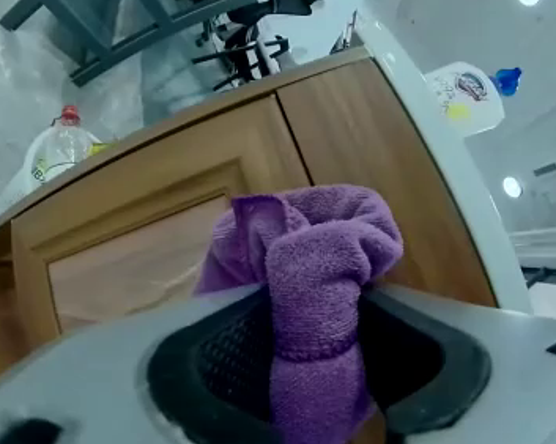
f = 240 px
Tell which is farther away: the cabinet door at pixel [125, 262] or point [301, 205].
the cabinet door at pixel [125, 262]

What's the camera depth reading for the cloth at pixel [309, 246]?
approximately 3.7 inches

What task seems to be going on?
Possibly wiping down a cabinet

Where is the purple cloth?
It is between the dark jaws of the gripper, in front of the wooden cabinet.

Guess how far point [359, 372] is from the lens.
approximately 3.7 inches

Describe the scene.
A gripper holds a bunched purple cloth in front of a brown wooden cabinet with a pale top. A white bottle with a blue top stands on the pale surface, and a clear bottle with a red cap is off to the left. Dark metal-looking bars and some black equipment are in the background.

